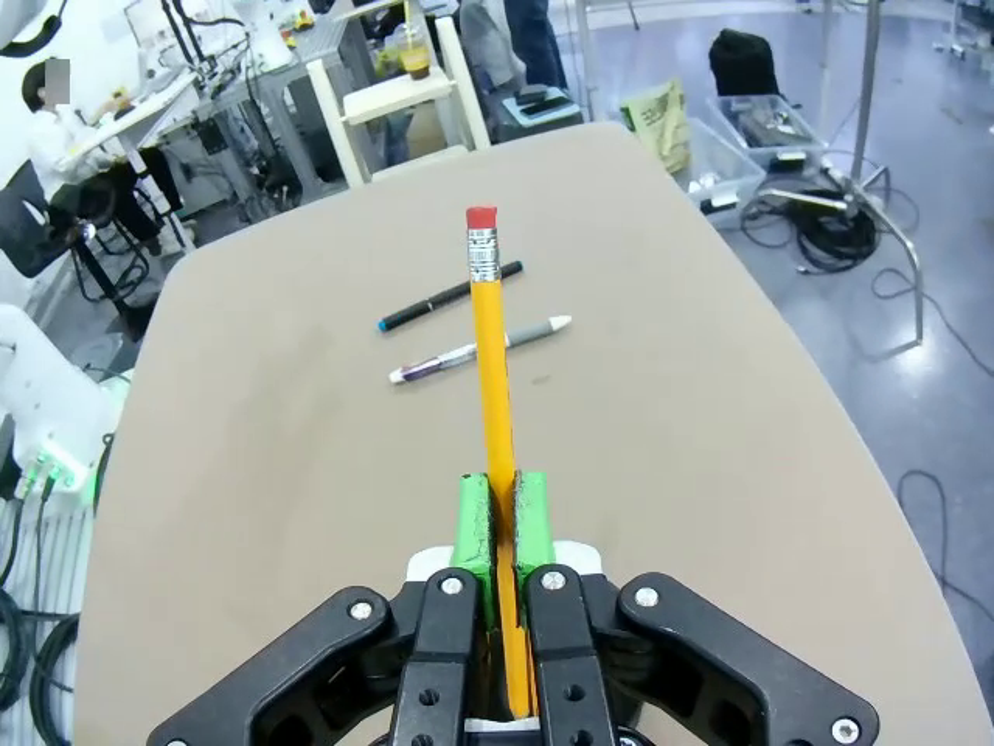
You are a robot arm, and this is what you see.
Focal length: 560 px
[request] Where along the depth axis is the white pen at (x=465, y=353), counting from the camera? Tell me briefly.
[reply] Close to 16.4 inches.
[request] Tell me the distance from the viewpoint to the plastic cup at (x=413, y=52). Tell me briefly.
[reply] 55.1 inches or so.
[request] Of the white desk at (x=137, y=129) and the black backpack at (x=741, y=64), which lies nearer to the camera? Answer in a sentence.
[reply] The white desk is closer to the camera.
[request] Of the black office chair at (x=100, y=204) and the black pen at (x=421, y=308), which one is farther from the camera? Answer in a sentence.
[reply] It would be the black office chair.
